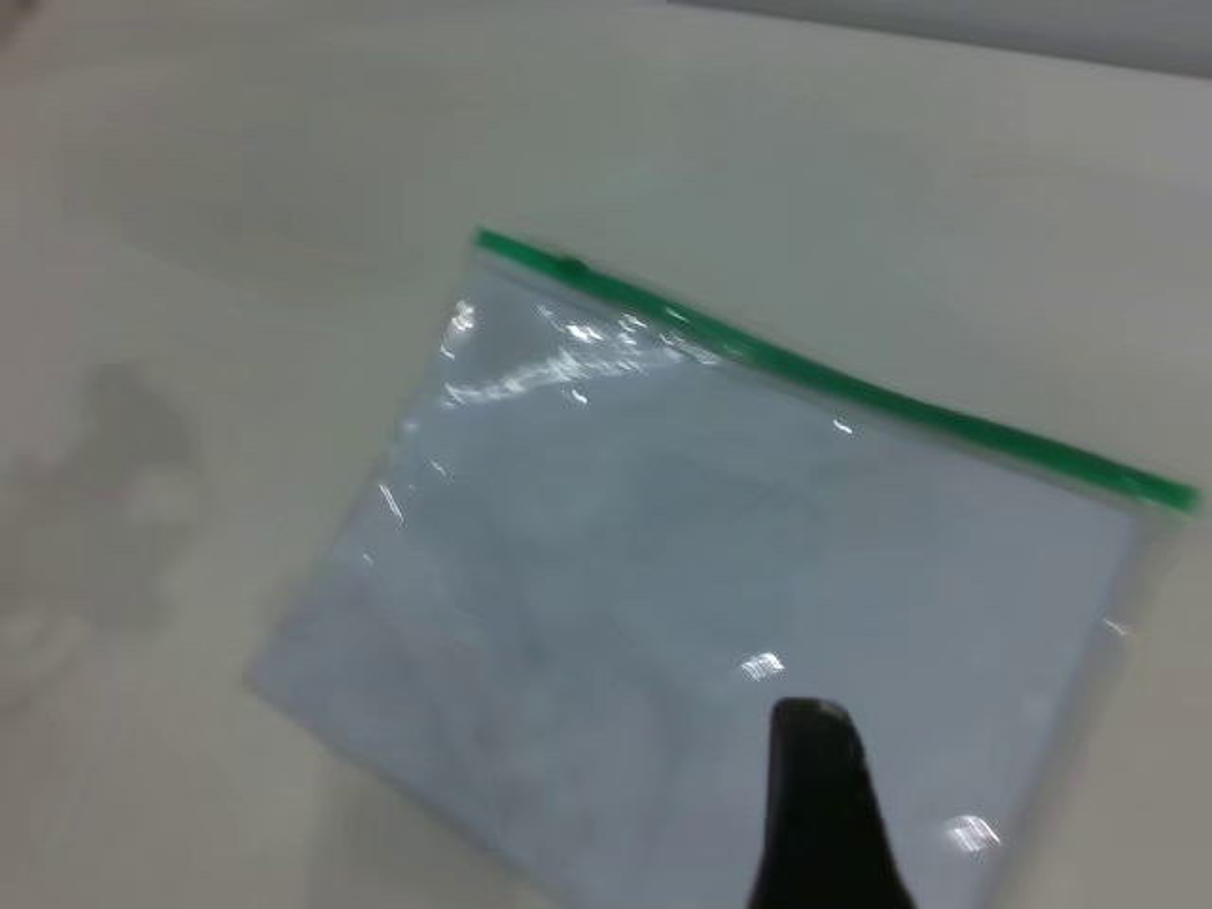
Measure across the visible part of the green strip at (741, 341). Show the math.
Real size ≈ 30.8 cm
Edge pixels: (475, 243), (1196, 510)
Size in pixels = sqrt((1196 - 475)^2 + (510 - 243)^2) = 769 px
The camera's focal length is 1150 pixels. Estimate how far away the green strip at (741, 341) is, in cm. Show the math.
Distance from the camera = focal length * real size / size in pixels = 1150 * 30.8 / 769 = 46.1 cm
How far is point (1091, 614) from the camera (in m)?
0.36
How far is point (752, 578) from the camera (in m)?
0.41
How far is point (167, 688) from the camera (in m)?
0.47
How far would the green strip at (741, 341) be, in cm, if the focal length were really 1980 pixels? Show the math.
Distance from the camera = focal length * real size / size in pixels = 1980 * 30.8 / 769 = 79.3 cm
